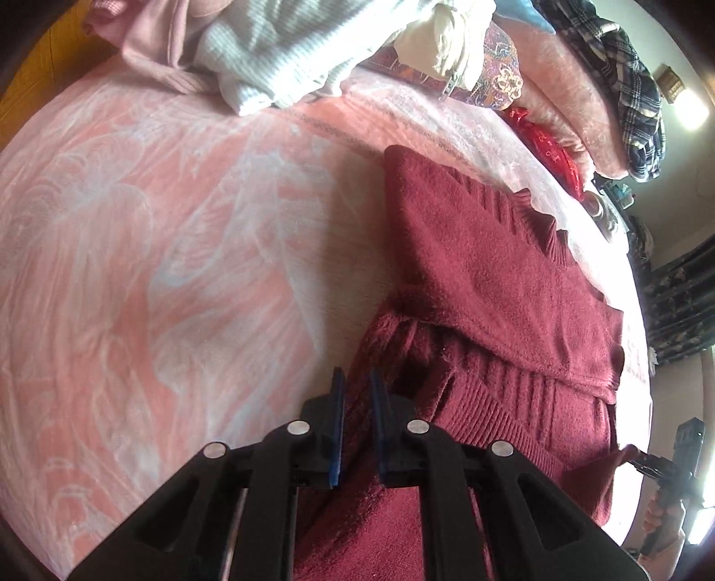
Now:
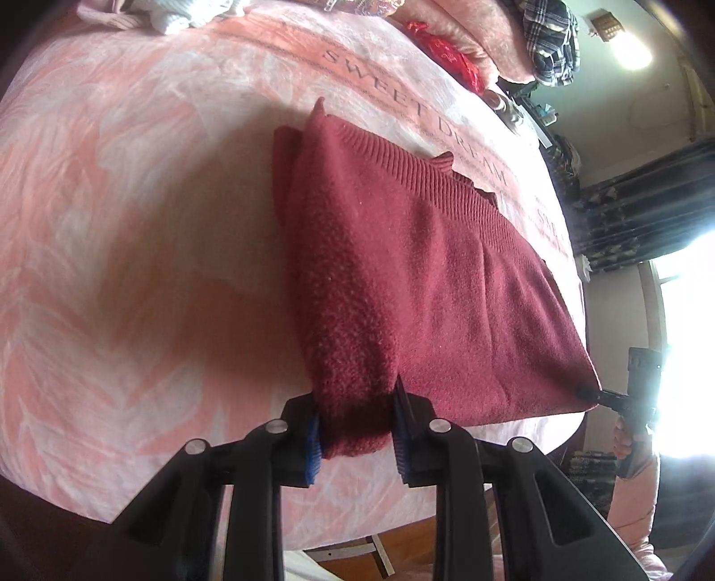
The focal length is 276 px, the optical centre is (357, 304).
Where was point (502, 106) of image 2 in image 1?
[600, 212]
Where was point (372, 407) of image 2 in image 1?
moved
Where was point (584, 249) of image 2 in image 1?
[651, 339]
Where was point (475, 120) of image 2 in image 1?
[582, 243]
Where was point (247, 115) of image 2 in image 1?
[366, 307]
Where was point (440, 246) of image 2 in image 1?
hidden
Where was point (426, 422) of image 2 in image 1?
on the gripper
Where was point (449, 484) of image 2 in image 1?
on the gripper
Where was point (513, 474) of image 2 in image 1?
on the gripper
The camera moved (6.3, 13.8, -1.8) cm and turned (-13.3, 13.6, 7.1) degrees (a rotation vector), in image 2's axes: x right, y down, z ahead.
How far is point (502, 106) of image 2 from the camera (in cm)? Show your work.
In image 1: (600, 212)
Lens distortion: too large to triangulate
Depth by eye ≈ 57.7 cm
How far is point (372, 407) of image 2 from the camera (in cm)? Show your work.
In image 1: it moved, so can't triangulate
Depth by eye ≈ 10.4 cm
